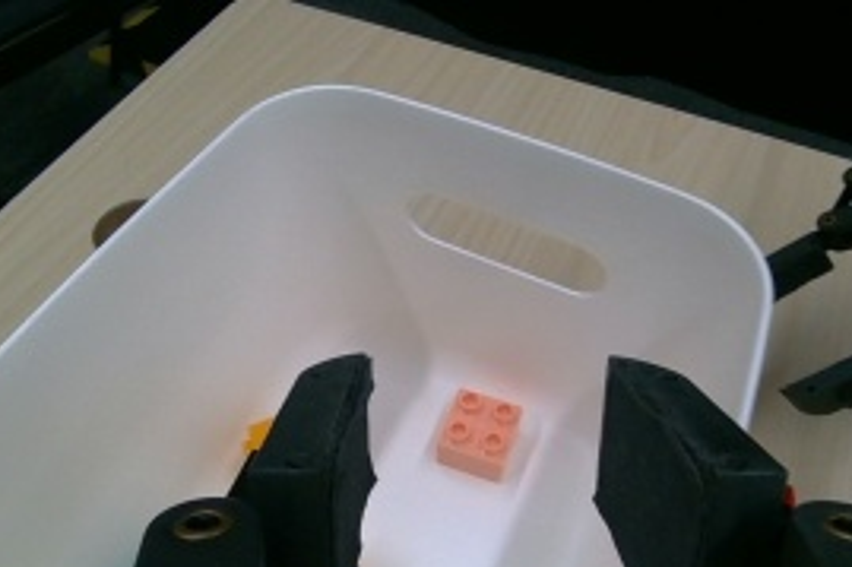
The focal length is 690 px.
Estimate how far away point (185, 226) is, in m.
0.229
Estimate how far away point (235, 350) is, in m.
0.286
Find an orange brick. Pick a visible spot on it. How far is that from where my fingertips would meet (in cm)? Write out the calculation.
Where the fingertips would meet: pixel (488, 426), depth ~ 11.4 cm
Orange brick: pixel (479, 429), depth ~ 31.1 cm
Ahead = object depth - fingertip depth = 31.1 - 11.4 = 19.7 cm
Right of the fingertips ~ 1.3 cm
Down from the fingertips ~ 1.4 cm
Total distance = sqrt(ahead**2 + right**2 + down**2) = sqrt(19.7**2 + 1.3**2 + 1.4**2) = 19.8 cm
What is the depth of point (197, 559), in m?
0.064
